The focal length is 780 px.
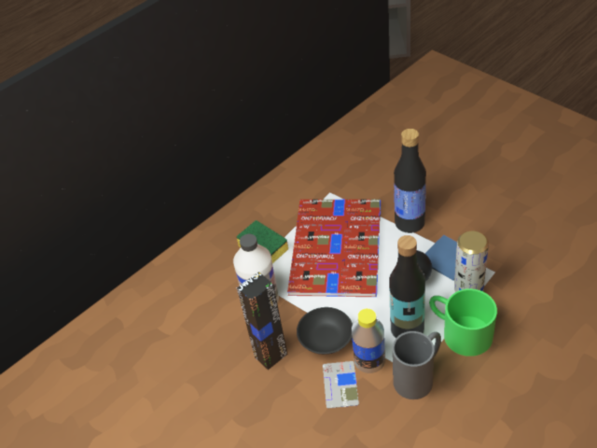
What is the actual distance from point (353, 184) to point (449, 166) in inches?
8.21

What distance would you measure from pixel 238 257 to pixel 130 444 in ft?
1.183

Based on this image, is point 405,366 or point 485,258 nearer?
point 405,366

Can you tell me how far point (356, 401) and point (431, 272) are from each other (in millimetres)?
285

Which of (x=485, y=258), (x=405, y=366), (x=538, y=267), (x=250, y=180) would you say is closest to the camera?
(x=405, y=366)

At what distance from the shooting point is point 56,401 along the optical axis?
1355 mm

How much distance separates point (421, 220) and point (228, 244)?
0.388 metres

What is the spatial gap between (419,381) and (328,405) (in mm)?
159

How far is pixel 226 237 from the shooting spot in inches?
62.22

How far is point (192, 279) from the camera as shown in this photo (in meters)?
1.513

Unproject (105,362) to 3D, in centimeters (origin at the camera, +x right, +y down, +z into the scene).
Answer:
(-34.7, 25.0, 140.1)

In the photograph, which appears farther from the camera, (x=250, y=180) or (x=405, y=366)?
(x=250, y=180)

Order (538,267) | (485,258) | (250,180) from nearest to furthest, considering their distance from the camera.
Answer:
(485,258) < (538,267) < (250,180)

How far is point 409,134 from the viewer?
138.7cm

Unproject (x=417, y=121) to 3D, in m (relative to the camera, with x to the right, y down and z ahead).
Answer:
(0.270, -0.232, 1.764)

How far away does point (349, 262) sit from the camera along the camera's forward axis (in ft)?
4.877

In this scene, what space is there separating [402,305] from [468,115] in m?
0.643

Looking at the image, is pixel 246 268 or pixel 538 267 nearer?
pixel 246 268

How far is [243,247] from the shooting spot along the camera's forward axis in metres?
1.338

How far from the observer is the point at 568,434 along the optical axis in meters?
1.218

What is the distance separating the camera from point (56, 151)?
1449mm

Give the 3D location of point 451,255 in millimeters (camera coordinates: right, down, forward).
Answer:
(291, 60, 1481)

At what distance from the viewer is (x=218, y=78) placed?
1.667m
